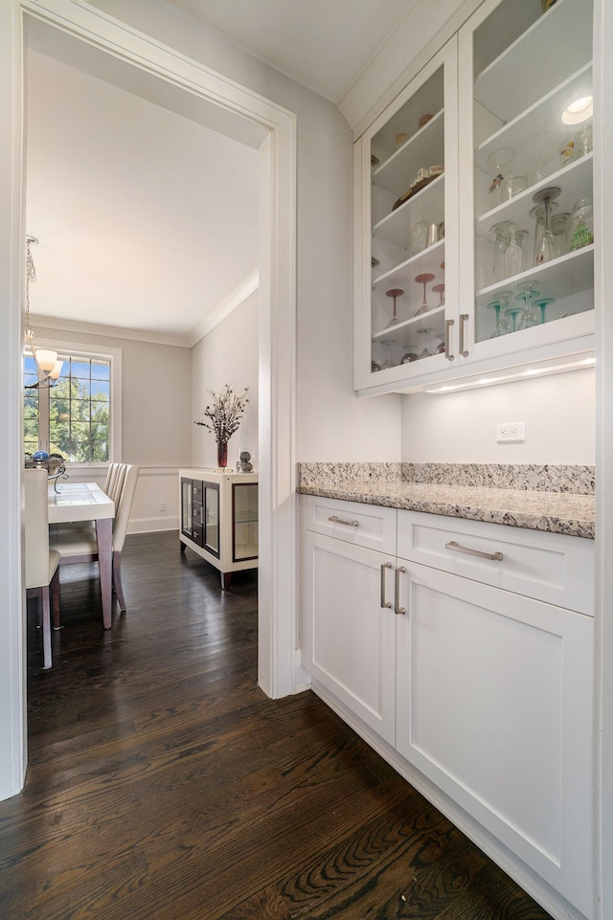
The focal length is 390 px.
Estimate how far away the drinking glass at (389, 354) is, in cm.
172.0
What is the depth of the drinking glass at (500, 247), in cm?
131.5
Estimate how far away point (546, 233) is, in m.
1.218
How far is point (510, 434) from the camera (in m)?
1.501
